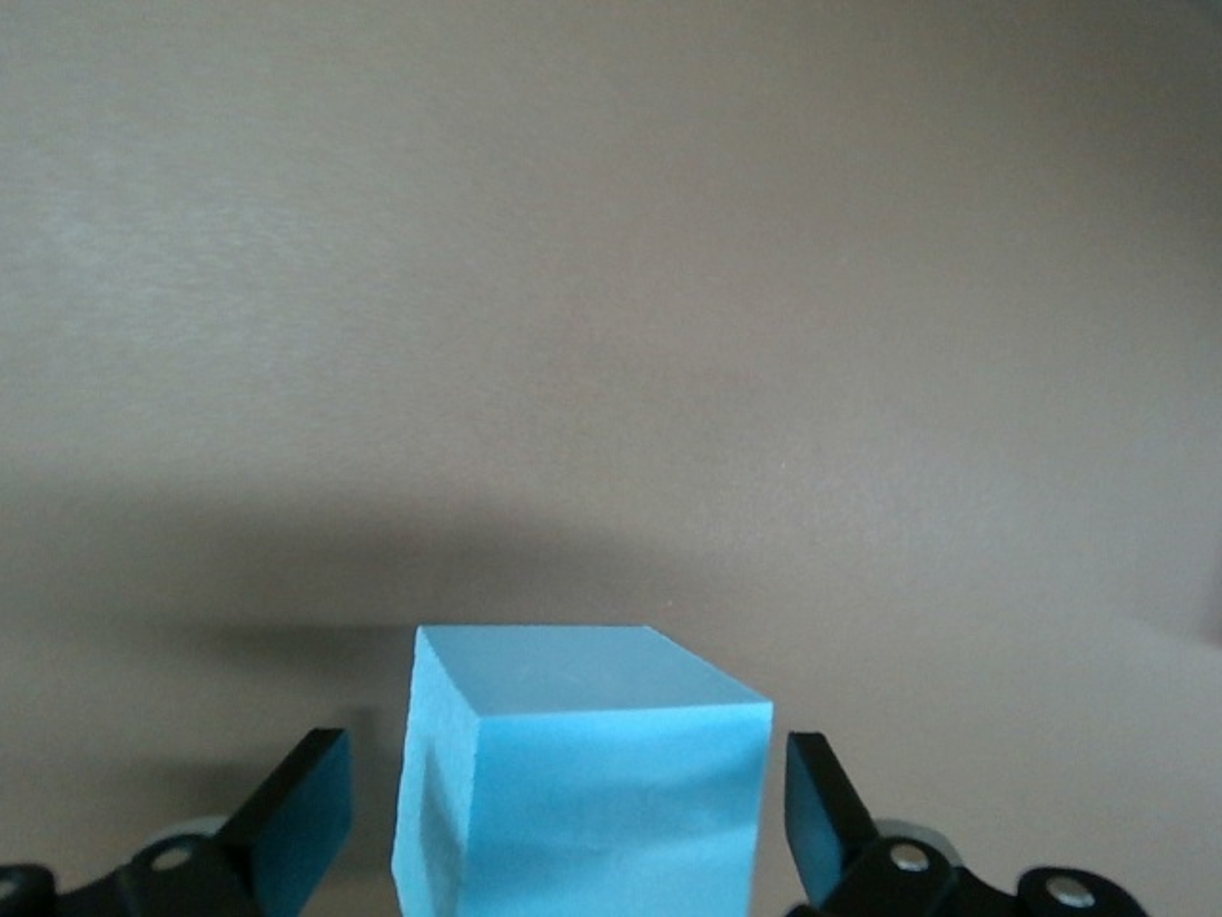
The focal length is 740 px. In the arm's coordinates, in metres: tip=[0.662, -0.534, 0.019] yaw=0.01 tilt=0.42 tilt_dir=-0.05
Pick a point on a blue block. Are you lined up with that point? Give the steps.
Blue block: at (583, 776)
Going straight down, the gripper lands at: (570, 746)
Gap right in the image ~ -0.010 m
Gap up in the image ~ 0.013 m, after correcting for the viewing angle (in raw pixels, the point is below the landing spot)
Image right, in the arm's axes = (cos(yaw), sin(yaw)) = (cos(0.01), sin(0.01)) = (1.000, 0.010)
Image up, in the arm's axes = (-sin(yaw), cos(yaw)) = (-0.010, 1.000)
Move = gap right * image right + gap up * image up = -0.010 * (1.000, 0.010) + 0.013 * (-0.010, 1.000) = (-0.010, 0.013) m
New position = tip + move = (0.662, -0.534) + (-0.010, 0.013) = (0.652, -0.521) m
Length of the move = sqrt((-0.010)**2 + 0.013**2) = 0.016 m
Lined up (within 0.02 m)? 0.016 < 0.02, so yes
